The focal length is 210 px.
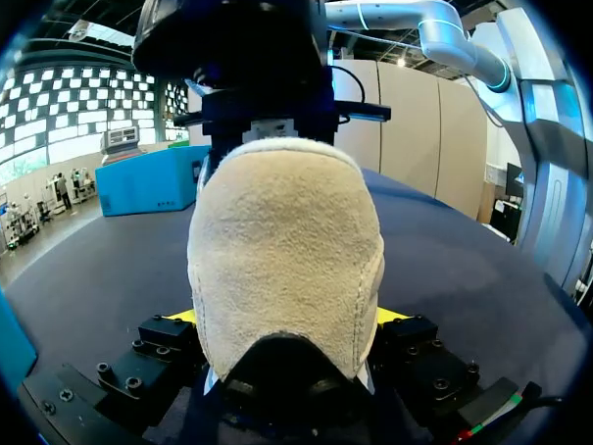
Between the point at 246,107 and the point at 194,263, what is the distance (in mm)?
83

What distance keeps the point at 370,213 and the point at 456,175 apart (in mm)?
2868

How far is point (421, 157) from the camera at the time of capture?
2008 mm

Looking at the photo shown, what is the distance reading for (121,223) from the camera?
1.139 ft

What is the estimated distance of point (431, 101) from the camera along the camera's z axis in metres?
1.733

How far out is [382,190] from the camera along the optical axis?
0.548 meters

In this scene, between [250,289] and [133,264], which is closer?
[250,289]

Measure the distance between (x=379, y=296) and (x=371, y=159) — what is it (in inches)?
86.72

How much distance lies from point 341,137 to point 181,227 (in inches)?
81.14

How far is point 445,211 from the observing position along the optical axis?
384 millimetres

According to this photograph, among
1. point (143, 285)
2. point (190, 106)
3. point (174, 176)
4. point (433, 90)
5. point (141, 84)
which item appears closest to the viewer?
point (143, 285)

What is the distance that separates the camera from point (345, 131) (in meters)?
2.010

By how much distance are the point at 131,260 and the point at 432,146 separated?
2.687m

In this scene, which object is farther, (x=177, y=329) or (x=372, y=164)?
(x=372, y=164)

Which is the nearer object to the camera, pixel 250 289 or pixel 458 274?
pixel 250 289

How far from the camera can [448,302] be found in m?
0.142

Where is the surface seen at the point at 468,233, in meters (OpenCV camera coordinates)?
(0.301, 0.017, 0.270)

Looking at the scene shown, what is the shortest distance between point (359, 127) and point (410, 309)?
7.230ft

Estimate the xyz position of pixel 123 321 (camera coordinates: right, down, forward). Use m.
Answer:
(-0.151, 0.086, 0.118)

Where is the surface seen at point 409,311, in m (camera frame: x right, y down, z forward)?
(0.094, 0.072, 0.142)

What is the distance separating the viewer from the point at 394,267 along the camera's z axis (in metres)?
0.203

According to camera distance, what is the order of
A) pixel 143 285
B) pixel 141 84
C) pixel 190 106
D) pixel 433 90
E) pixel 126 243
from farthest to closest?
pixel 141 84 > pixel 190 106 > pixel 433 90 > pixel 126 243 > pixel 143 285

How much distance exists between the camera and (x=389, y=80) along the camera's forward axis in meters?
1.727
